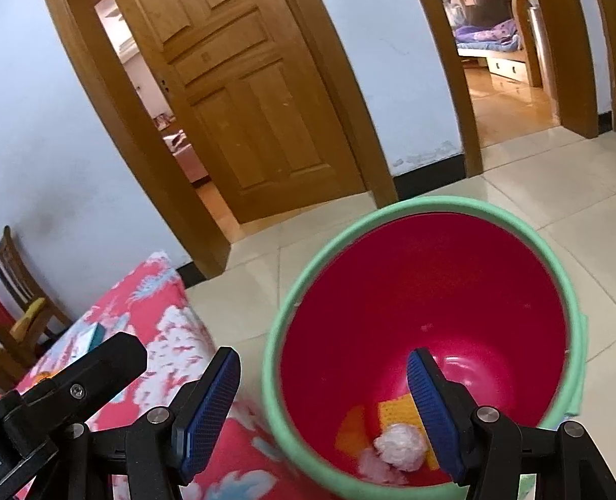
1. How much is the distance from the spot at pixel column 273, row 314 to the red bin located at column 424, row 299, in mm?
Somewhere around 850 mm.
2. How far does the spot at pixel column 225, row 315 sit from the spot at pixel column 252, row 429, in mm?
Roughly 1100 mm.
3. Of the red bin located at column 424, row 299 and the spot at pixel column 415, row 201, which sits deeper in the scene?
Probably the red bin located at column 424, row 299.
